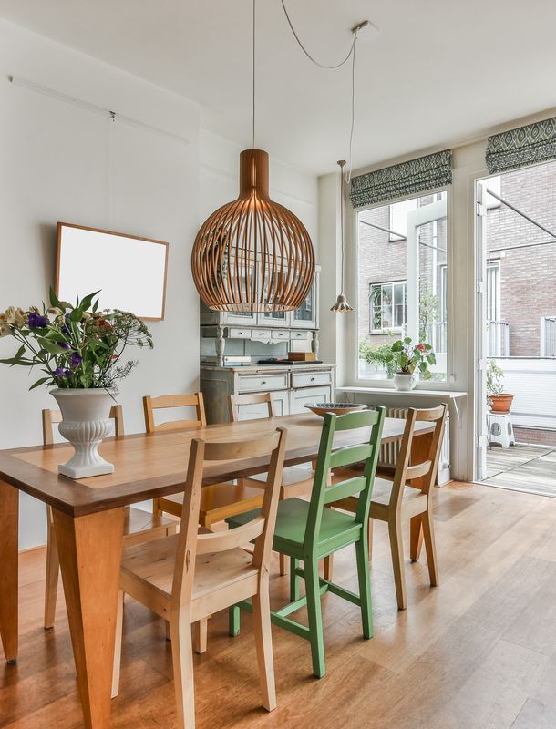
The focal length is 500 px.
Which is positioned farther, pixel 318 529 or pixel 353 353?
pixel 353 353

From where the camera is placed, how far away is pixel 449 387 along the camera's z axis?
4.51 metres

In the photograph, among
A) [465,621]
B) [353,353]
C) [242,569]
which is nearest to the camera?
[242,569]

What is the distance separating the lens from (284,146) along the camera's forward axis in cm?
454

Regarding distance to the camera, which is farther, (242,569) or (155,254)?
(155,254)

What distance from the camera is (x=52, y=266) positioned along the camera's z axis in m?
3.04

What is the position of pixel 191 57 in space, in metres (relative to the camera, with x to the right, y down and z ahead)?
(-0.56, -1.98, 3.21)

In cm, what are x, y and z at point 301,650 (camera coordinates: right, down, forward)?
(9, 110, 191)

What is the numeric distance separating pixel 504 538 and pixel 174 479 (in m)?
2.37

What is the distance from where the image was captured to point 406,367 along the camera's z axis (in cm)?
463

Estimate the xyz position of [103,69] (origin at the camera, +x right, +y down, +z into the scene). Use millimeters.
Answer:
(-1149, -1941, 3270)

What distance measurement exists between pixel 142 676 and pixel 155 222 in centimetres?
284

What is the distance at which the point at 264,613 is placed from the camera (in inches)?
63.1

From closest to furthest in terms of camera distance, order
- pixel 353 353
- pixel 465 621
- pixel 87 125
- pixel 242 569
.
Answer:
pixel 242 569
pixel 465 621
pixel 87 125
pixel 353 353

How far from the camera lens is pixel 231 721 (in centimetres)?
153

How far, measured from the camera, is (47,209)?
3020 millimetres

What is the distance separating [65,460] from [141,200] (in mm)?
2239

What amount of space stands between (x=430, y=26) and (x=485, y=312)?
2382 millimetres

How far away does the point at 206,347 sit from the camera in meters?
4.24

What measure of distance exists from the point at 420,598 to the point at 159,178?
3.15m

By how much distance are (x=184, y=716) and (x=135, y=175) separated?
318cm

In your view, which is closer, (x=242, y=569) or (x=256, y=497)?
(x=242, y=569)

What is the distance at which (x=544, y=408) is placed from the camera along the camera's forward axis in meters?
6.55
